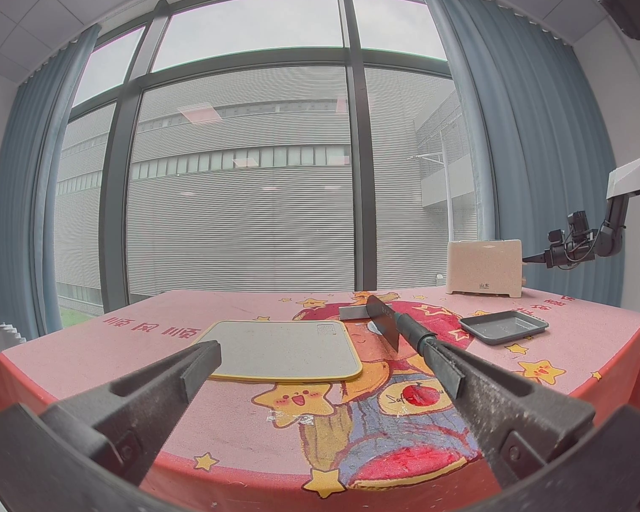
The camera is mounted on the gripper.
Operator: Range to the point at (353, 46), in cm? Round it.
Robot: 88 cm
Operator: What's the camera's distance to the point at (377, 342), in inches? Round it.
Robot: 14 in
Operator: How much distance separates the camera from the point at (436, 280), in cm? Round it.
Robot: 109 cm
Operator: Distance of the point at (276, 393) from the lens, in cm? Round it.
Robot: 22 cm
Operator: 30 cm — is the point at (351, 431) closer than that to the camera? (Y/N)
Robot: Y
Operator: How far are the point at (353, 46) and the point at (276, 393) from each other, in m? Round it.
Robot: 1.47 m
